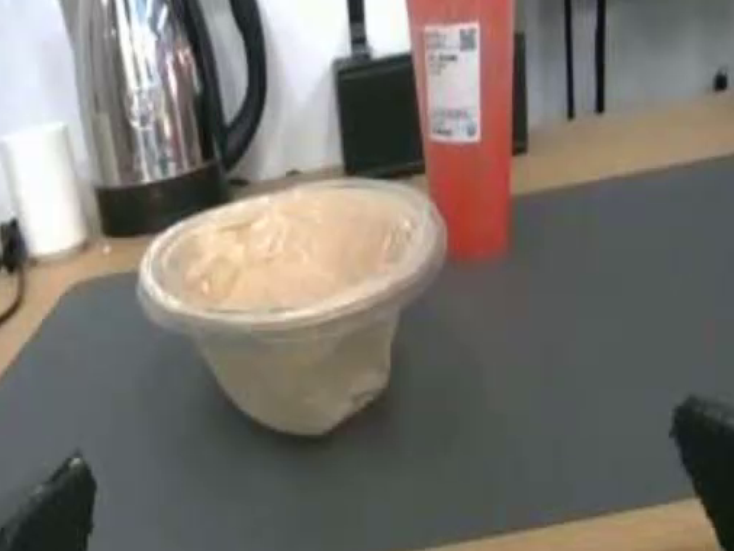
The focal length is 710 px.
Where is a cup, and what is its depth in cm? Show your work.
Position in the image: (38, 157)
Edge pixels: (14, 198), (77, 183)
Size in the image = sqrt((77 - 14)**2 + (198 - 183)**2) = 65 px
True size ~ 6.3 cm
Distance from the camera = focal length * true size / size in the image = 710 * 6.3 / 65 = 68.8 cm
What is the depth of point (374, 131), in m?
0.762
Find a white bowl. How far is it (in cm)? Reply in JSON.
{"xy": [308, 251], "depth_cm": 45.1}
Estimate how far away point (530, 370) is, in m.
0.379
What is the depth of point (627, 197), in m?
0.590
